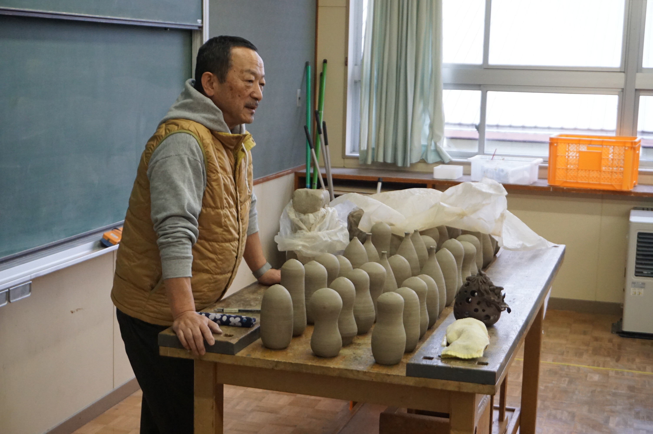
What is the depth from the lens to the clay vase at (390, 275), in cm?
310.9
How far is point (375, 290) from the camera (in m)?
2.934
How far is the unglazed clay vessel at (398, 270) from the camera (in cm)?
324.7
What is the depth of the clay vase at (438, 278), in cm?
302.1
